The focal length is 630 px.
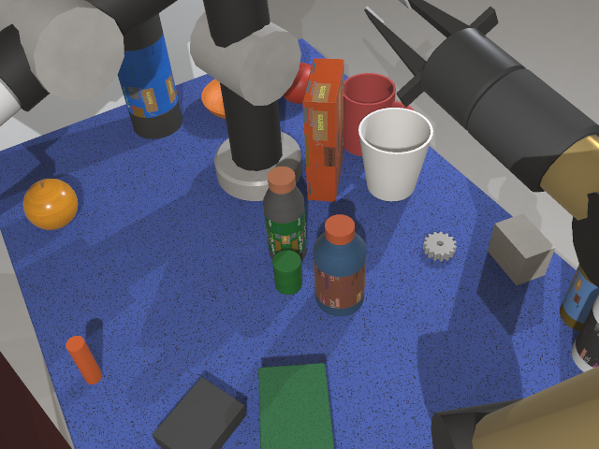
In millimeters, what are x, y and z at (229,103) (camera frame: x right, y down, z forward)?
(-84, -145, 755)

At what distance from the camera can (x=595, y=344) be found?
618mm

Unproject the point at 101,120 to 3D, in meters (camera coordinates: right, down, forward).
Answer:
(-0.309, -0.163, 0.973)

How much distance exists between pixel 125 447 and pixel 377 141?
0.477 m

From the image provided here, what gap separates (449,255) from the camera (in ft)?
2.484

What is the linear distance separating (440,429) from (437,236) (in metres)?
0.363

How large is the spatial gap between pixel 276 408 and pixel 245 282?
185 millimetres

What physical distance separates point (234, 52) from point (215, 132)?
0.869ft

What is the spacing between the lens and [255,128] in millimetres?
774

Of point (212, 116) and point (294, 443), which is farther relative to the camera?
point (212, 116)

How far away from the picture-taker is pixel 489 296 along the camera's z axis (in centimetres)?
71.9

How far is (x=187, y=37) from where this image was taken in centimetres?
116.0

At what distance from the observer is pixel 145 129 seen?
923mm

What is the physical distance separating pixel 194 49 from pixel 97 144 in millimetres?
283

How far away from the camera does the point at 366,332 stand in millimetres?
692

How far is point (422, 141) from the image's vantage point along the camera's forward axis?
804mm

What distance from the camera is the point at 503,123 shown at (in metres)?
0.451

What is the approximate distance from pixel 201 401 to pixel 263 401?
0.207 ft

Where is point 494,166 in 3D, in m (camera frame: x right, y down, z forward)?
(0.653, -0.193, 2.167)
